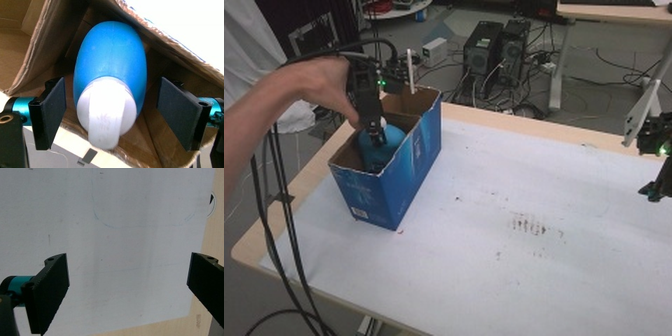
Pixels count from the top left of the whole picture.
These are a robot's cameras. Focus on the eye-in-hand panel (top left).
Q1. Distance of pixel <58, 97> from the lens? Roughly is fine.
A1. 9 centimetres

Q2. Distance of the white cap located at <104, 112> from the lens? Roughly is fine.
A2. 9 centimetres

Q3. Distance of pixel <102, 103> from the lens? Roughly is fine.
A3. 9 centimetres

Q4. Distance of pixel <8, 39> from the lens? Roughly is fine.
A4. 19 centimetres

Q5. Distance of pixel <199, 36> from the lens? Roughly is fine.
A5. 26 centimetres

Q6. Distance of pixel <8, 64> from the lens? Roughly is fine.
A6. 14 centimetres

